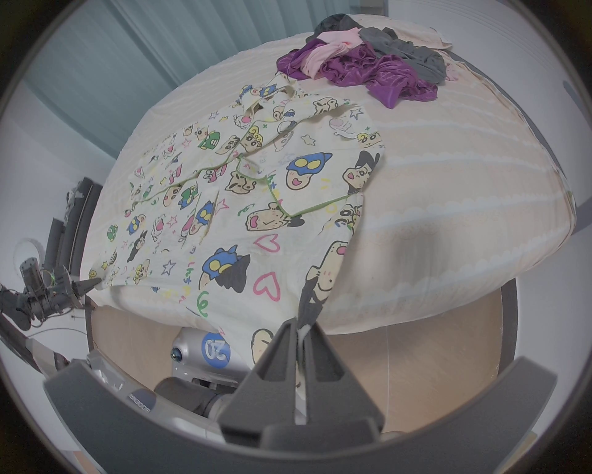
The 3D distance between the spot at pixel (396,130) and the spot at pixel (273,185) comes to 206 mm.
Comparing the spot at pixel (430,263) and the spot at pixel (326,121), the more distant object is the spot at pixel (326,121).
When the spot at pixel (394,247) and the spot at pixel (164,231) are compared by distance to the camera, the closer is the spot at pixel (394,247).
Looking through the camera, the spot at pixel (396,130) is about 189 mm away.
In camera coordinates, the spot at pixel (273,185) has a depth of 170 mm.
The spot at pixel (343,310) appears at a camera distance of 147 mm.
